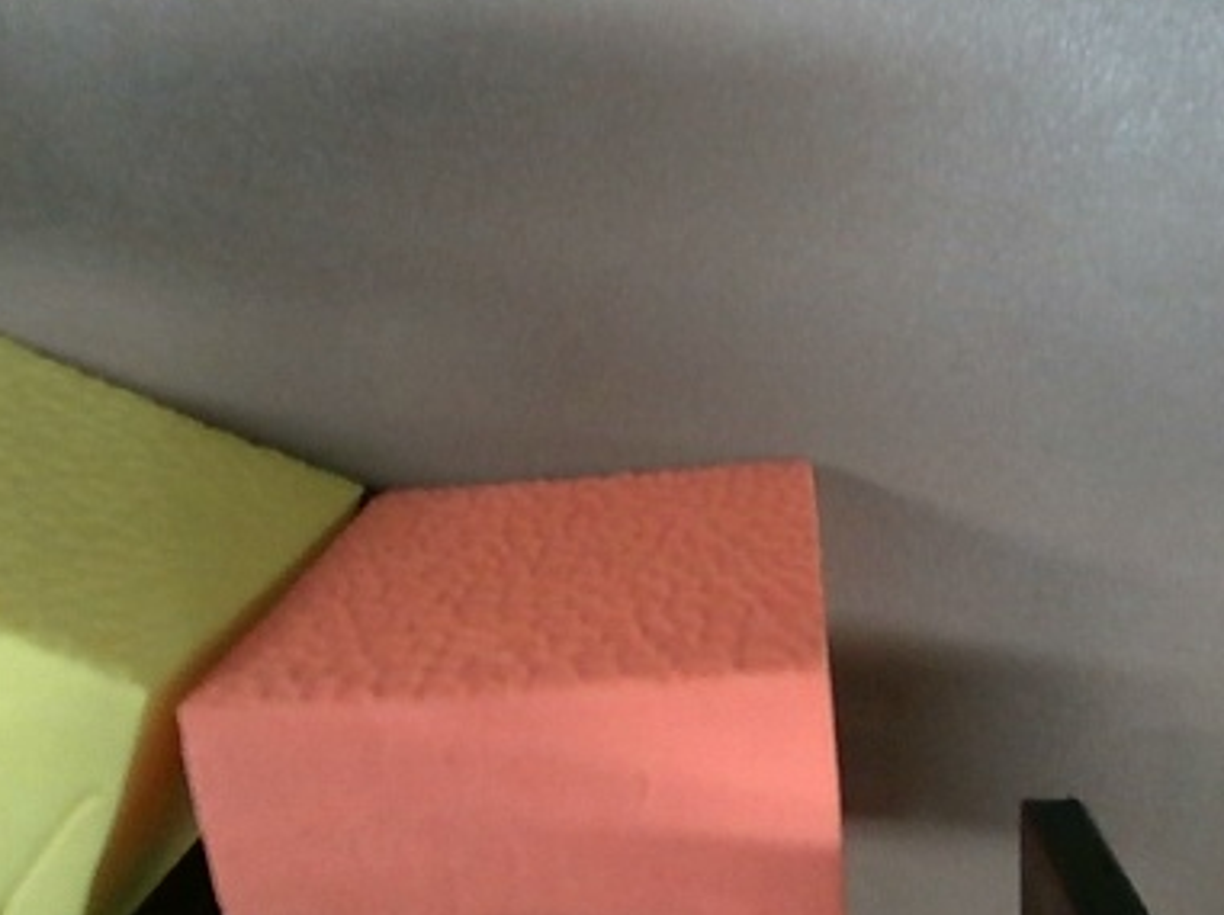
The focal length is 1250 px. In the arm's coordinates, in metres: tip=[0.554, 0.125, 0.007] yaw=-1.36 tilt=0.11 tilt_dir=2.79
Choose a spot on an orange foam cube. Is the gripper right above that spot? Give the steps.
Orange foam cube: at (557, 801)
Where the gripper would land: (658, 820)
Gap right in the image ≈ -0.002 m
Gap up in the image ≈ 0.032 m
Image right, in the arm's axes = (cos(yaw), sin(yaw)) = (cos(-1.36), sin(-1.36)) = (0.209, -0.978)
Image up, in the arm's axes = (-sin(yaw), cos(yaw)) = (0.978, 0.209)
Move = gap right × image right + gap up × image up = -0.002 × (0.209, -0.978) + 0.032 × (0.978, 0.209) = (0.031, 0.009) m
New position = tip + move = (0.554, 0.125) + (0.031, 0.009) = (0.585, 0.134) m
Length of the move = √(0.031² + 0.009²) = 0.032 m
Lined up (within 0.02 m)? 0.032 ≥ 0.02, so no
